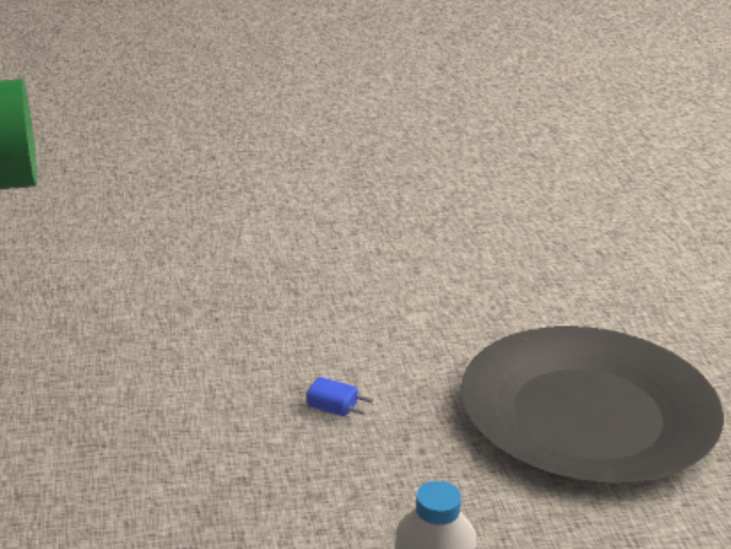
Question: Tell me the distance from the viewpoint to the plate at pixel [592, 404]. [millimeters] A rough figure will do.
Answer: 1058

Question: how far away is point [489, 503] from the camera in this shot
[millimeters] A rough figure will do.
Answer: 947

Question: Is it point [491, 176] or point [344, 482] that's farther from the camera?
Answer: point [491, 176]

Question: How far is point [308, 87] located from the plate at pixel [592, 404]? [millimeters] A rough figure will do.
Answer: 801

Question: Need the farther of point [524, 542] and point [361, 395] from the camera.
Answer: point [361, 395]

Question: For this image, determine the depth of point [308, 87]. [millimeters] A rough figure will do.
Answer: 1697

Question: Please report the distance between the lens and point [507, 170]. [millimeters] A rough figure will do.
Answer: 1472

